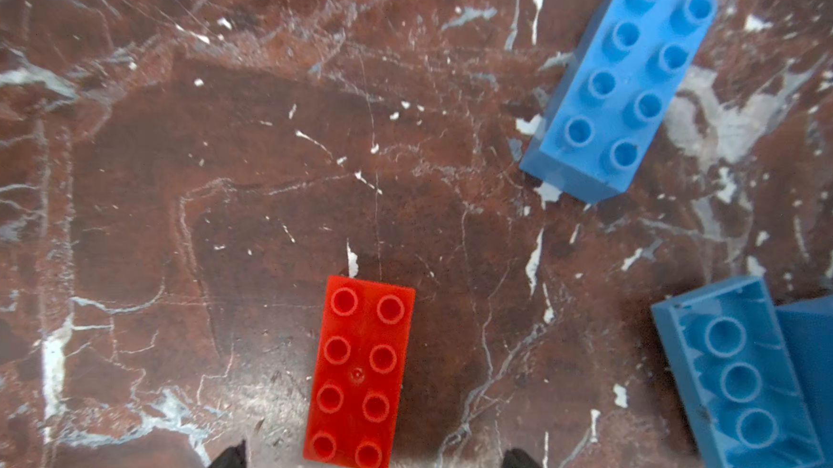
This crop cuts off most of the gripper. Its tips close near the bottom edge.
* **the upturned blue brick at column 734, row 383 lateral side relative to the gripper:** right
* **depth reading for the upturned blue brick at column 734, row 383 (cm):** 11.5
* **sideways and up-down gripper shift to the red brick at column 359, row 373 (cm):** 0.2 to the left; 0.9 up
